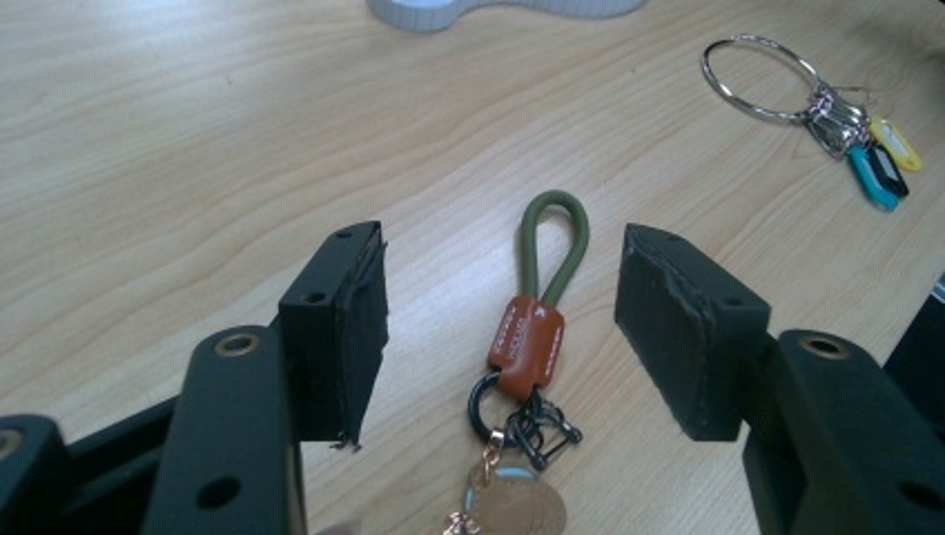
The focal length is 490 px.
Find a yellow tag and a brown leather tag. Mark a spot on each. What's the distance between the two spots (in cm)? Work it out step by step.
Yellow tag: at (883, 130), depth: about 32.4 cm
Brown leather tag: at (522, 353), depth: about 18.6 cm
Offset across the image: about 28.7 cm
Depth offset = 32.4 - 18.6 = 13.8 cm
Straight-line distance = sqrt(offset across the image^2 + depth offset^2) = sqrt(28.7^2 + 13.8^2) = 31.8 cm
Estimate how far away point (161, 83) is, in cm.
23.7
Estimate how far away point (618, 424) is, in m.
0.190
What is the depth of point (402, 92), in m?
0.265
